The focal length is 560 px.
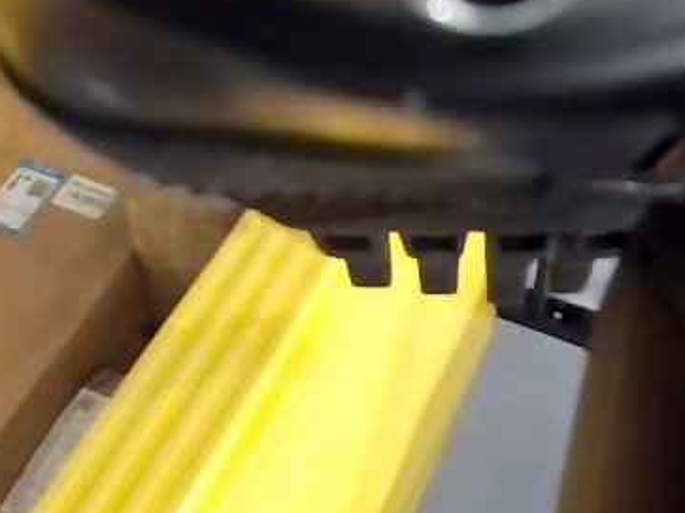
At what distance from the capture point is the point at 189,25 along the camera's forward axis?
0.056 m

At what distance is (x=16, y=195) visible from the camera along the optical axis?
1.743 feet

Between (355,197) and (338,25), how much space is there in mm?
19

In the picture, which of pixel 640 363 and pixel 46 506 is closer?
pixel 640 363

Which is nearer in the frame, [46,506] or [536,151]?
[536,151]

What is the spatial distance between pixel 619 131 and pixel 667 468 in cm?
3.3

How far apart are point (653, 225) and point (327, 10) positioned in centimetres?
3.7

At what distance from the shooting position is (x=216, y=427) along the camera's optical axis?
200 mm

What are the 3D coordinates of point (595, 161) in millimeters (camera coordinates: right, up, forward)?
(24, 9, 53)

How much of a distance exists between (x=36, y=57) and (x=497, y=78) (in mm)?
42

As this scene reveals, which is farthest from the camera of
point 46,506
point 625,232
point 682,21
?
point 46,506

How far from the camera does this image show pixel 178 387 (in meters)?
0.210

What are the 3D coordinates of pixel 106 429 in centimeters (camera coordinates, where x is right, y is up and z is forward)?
(-8.0, -6.1, 21.1)

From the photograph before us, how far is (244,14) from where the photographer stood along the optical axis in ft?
0.179

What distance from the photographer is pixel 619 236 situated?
0.238 feet

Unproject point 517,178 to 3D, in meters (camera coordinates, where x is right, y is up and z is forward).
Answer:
(0.018, 0.008, 0.057)

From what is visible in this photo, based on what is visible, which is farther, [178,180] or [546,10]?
[178,180]

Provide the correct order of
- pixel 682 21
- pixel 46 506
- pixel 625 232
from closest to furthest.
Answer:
pixel 682 21, pixel 625 232, pixel 46 506

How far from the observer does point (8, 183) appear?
53.8 centimetres

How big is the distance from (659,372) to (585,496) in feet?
0.067

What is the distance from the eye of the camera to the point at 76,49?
60mm

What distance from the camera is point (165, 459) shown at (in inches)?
7.89
